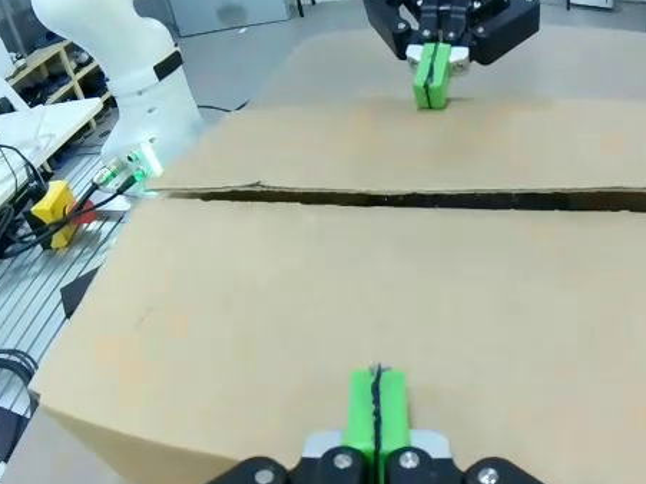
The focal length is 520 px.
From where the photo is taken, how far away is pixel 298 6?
3.73 meters

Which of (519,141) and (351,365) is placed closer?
(351,365)

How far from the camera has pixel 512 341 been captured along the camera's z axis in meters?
0.17

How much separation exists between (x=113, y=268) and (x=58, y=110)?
3.170ft

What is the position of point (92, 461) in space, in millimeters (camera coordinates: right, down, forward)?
(-149, 138, 284)

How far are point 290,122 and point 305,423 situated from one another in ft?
0.69

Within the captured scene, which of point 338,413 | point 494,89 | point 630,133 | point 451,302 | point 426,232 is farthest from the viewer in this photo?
point 494,89

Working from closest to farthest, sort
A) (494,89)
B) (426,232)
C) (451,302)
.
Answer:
(451,302) → (426,232) → (494,89)

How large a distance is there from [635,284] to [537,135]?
0.11 m

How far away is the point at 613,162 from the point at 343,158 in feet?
0.47

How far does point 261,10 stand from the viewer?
3.59m

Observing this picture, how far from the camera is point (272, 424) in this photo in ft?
0.56

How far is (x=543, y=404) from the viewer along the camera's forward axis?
154 mm

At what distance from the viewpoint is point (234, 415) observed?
0.17m

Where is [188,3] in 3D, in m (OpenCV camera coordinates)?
(-1.062, -1.857, 3.611)

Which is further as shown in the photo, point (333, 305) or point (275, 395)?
point (333, 305)

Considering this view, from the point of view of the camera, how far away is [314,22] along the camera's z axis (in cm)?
347.5

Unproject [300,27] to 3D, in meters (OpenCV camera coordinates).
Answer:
(-0.174, -1.523, 3.431)

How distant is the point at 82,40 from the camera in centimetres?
57.6

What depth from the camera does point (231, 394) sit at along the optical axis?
18.2 centimetres

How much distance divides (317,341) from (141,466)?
10.7 cm

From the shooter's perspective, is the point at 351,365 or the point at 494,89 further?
the point at 494,89

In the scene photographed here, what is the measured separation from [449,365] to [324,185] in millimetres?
118
